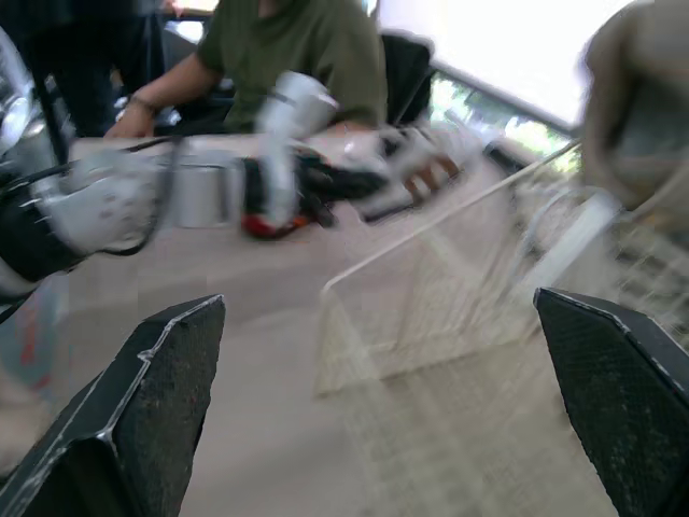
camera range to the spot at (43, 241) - 28 cm
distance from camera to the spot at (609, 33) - 20 cm
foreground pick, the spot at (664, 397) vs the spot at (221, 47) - the spot at (664, 397)
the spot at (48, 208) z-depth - 28 cm
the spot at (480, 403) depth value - 33 cm
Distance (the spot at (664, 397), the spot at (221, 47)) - 102 cm
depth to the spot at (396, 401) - 32 cm
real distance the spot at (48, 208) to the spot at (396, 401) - 28 cm
